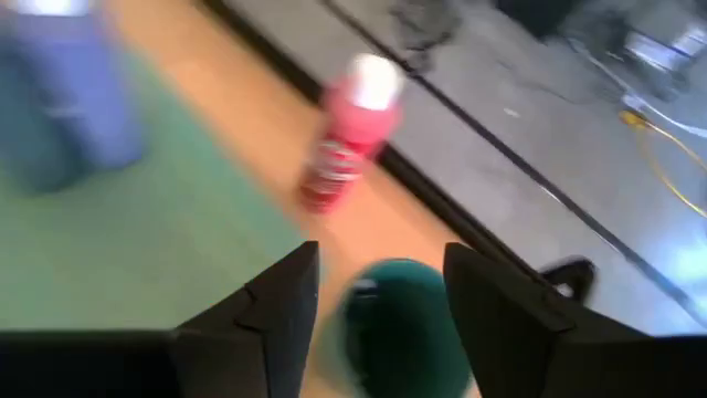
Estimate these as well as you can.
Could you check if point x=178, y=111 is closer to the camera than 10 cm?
no
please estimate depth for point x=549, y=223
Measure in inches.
64.6 in
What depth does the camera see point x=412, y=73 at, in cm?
181.2 cm
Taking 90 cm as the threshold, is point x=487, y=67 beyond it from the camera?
yes
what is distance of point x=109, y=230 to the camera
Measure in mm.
286 mm
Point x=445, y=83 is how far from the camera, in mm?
1854 mm
